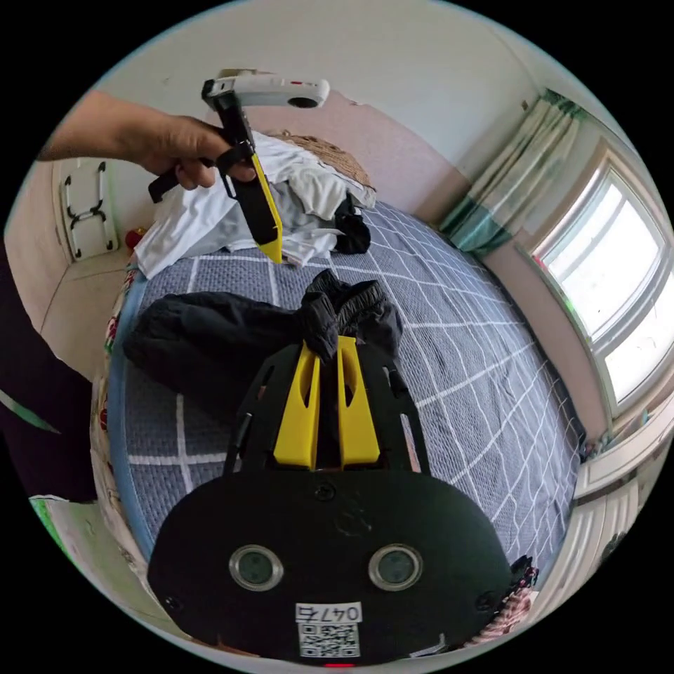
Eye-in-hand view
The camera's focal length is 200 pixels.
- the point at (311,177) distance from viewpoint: 44.8cm.
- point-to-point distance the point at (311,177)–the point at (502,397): 97.5cm.
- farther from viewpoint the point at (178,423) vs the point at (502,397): The point at (502,397).
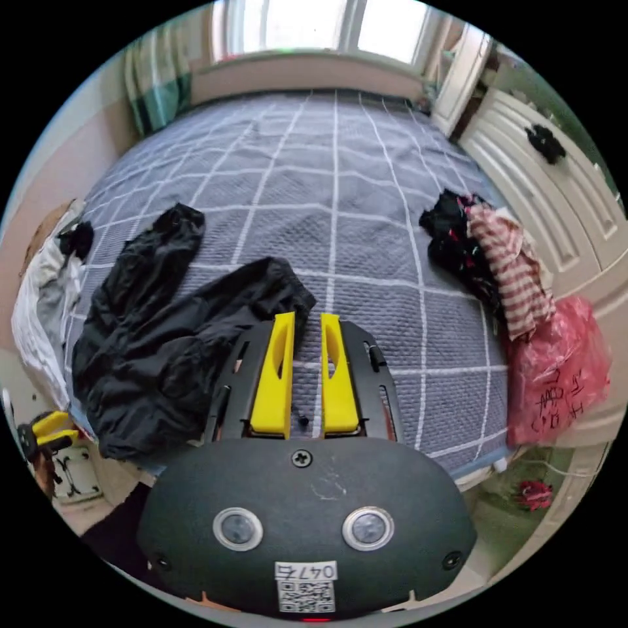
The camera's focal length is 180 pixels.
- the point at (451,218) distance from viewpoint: 35.7cm.
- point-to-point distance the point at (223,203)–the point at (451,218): 59.4cm.
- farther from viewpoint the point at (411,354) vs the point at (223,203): The point at (223,203).
